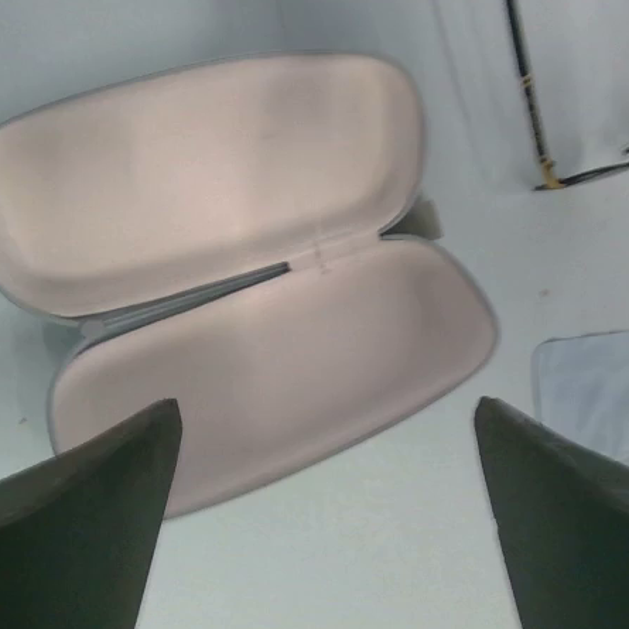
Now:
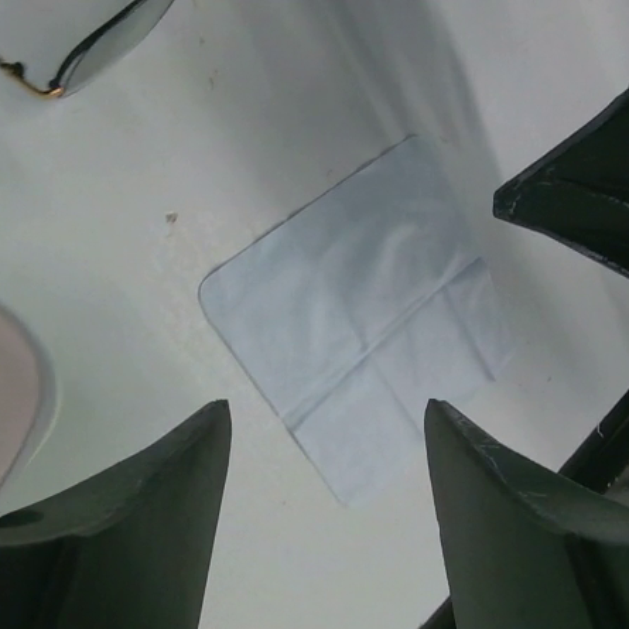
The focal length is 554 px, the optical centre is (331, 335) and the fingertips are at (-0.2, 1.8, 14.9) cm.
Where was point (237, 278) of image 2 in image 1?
[561, 354]
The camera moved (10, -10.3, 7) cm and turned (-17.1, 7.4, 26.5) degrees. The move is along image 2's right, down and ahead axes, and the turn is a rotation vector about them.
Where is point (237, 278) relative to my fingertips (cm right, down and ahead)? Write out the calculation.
Match in image 1: (561, 354)
Lens distortion: small
With the camera's turn undone = (561, 354) rotated by (17.1, -7.4, -26.5) degrees = (440, 101)
Parallax in x = 440 − 237 = 203 px
Pixels from centre = 440 − 331 = 109 px
Depth = (focal length × move right − pixels from centre × move ahead) / parallax = (554 × 10 − 109 × 7) / 203 = (5540 − 763) / 203 = 4777 / 203 = 23.5 cm
Right of the camera = (x − centre x) × depth / focal length = (237 − 331) × 23.5 / 554 = -4.0 cm
Down from the camera = (y − centre y) × depth / focal length = (278 − 335) × 23.5 / 554 = -2.4 cm
Offset = (right, down, depth) − fingertips = (-4.0, -2.4, 23.5) − (-0.2, 1.8, 14.9) = (-3.8, -4.2, 8.6) cm
Between the fingers? no
